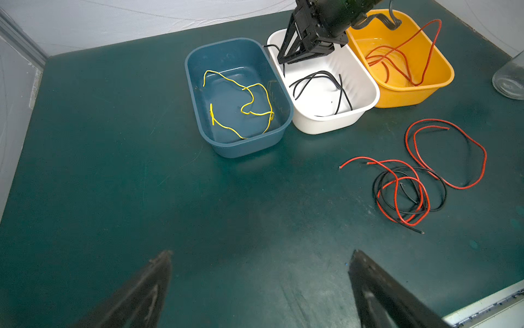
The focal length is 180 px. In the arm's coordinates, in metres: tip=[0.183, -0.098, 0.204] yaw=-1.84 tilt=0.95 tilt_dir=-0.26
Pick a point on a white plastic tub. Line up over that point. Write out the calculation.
White plastic tub: at (317, 101)
Spot straight below the gripper: (258, 262)
Error right in the image: about 0.132 m
Error up in the image: about 0.291 m
Image right, in the arm's axes = (cos(yaw), sin(yaw)) = (cos(-1.84), sin(-1.84)) = (-0.266, -0.964)
Image up, in the arm's axes = (-sin(yaw), cos(yaw)) = (0.964, -0.266)
Move = error right * image right + error up * image up = 0.132 * (-0.266, -0.964) + 0.291 * (0.964, -0.266) = (0.245, -0.205) m
Target = tip + move = (0.183, -0.098) + (0.245, -0.205) = (0.428, -0.303) m
Distance to move = sqrt(0.245^2 + (-0.205)^2) = 0.319 m
Already lined up (within 0.02 m)? 0.319 >= 0.02, so no
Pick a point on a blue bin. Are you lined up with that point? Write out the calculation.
Blue bin: at (237, 57)
Spot straight below the gripper: (258, 262)
Error right in the image: about -0.045 m
Error up in the image: about 0.392 m
Image right, in the arm's axes = (cos(yaw), sin(yaw)) = (cos(-1.84), sin(-1.84)) = (-0.266, -0.964)
Image up, in the arm's axes = (-sin(yaw), cos(yaw)) = (0.964, -0.266)
Move = error right * image right + error up * image up = -0.045 * (-0.266, -0.964) + 0.392 * (0.964, -0.266) = (0.390, -0.061) m
Target = tip + move = (0.183, -0.098) + (0.390, -0.061) = (0.573, -0.159) m
Distance to move = sqrt(0.390^2 + (-0.061)^2) = 0.395 m
Lined up (within 0.02 m)? 0.395 >= 0.02, so no
